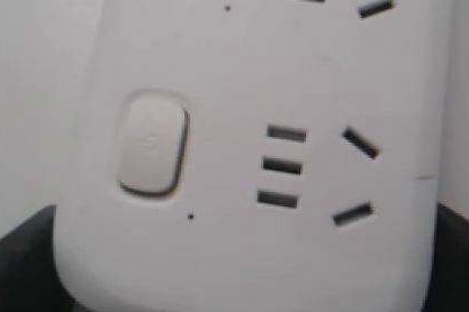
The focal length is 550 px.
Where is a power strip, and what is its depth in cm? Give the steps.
Pixel: (262, 268)
Edges: (86, 92), (441, 120)
Size in the image = sqrt((441 - 86)^2 + (120 - 92)^2) = 356 px
Real size ≈ 6.5 cm
Depth = focal length * real size / size in the image = 550 * 6.5 / 356 = 10.0 cm
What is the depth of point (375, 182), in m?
0.096
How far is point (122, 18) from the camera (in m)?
0.103
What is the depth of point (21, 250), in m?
0.095
